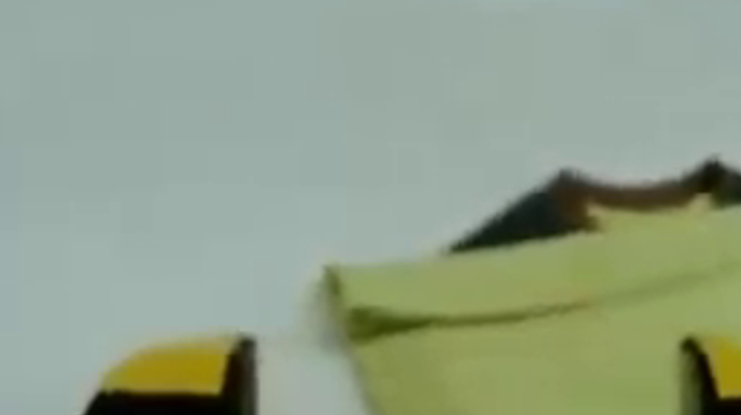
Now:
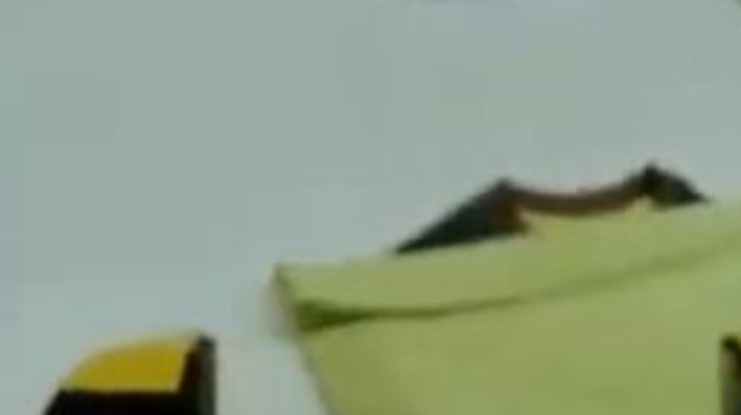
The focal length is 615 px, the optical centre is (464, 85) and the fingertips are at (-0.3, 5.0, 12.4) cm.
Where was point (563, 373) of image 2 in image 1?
[628, 384]
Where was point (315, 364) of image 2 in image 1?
[364, 369]
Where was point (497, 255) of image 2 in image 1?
[558, 254]
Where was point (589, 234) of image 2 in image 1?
[652, 232]
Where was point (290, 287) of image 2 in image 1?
[342, 290]
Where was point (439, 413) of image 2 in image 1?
out of view
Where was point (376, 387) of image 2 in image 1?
[430, 397]
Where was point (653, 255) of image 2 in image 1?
[718, 256]
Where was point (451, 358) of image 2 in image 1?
[510, 366]
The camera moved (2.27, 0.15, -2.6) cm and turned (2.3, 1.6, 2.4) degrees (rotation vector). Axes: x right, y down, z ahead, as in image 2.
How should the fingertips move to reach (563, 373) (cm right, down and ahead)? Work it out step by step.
Match in image 1: (628, 384)
Lens distortion: too large to triangulate
Estimated depth ≈ 26.0 cm
Right of the camera ≈ 4.6 cm
Down from the camera ≈ 13.3 cm
Offset = (right, down, depth) - fingertips = (4.6, 13.3, 26.0) - (-0.3, 5.0, 12.4) = (4.9, 8.3, 13.6) cm
If I closed now, would that point be between the fingertips? no
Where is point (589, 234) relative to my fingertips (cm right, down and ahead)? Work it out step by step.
Match in image 1: (652, 232)
Lens distortion: too large to triangulate
Estimated depth ≈ 33.2 cm
Right of the camera ≈ 7.0 cm
Down from the camera ≈ 8.3 cm
Offset = (right, down, depth) - fingertips = (7.0, 8.3, 33.2) - (-0.3, 5.0, 12.4) = (7.3, 3.3, 20.8) cm
If I closed now, would that point be between the fingertips? no
